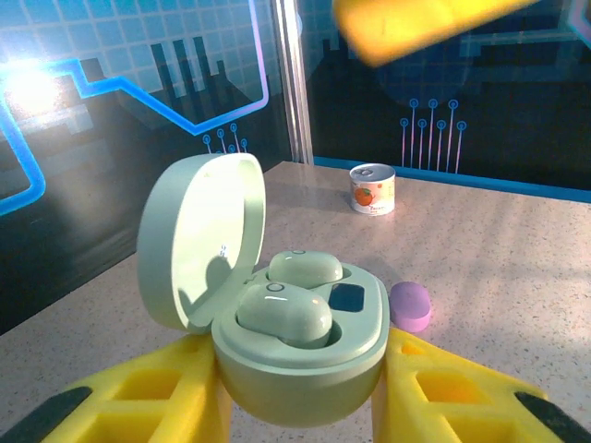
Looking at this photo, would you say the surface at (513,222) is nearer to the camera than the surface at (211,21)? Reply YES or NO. YES
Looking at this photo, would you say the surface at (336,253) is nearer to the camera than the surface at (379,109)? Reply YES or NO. YES
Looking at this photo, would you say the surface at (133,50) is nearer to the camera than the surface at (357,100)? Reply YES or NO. YES
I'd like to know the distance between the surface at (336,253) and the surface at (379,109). 14.8 inches
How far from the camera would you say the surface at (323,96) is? 31.8 inches
